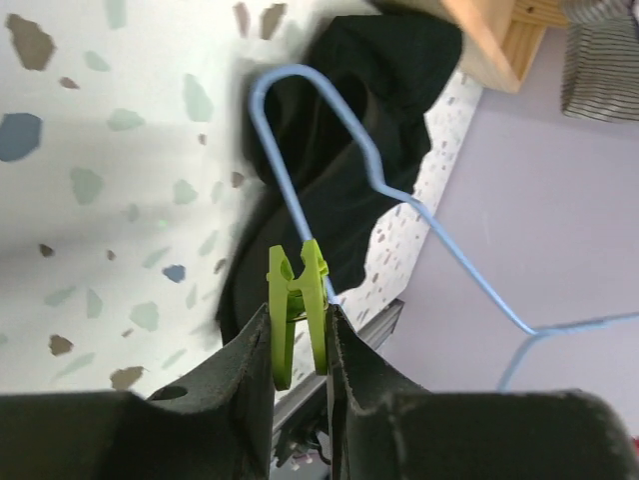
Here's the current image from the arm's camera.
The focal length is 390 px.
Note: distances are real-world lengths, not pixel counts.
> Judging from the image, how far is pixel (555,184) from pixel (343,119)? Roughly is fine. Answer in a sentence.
distance from pixel (555,184) to pixel (343,119) is roughly 0.53 m
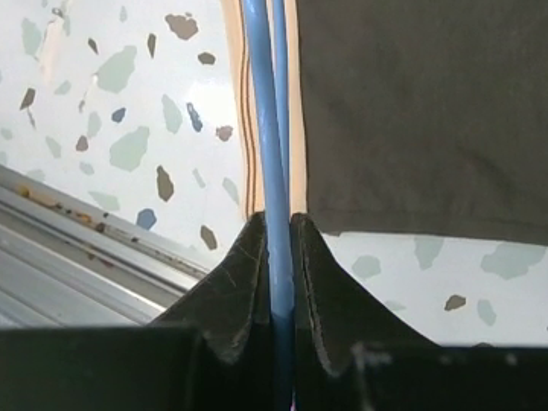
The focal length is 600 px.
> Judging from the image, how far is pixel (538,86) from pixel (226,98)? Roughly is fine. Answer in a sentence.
distance from pixel (538,86) to pixel (226,98) is roughly 0.15 m
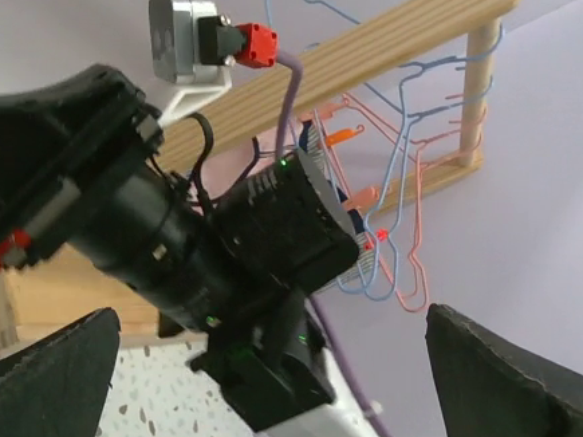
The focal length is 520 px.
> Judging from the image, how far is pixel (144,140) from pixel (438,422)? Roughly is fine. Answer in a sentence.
distance from pixel (144,140) to pixel (438,422) is roughly 0.83 m
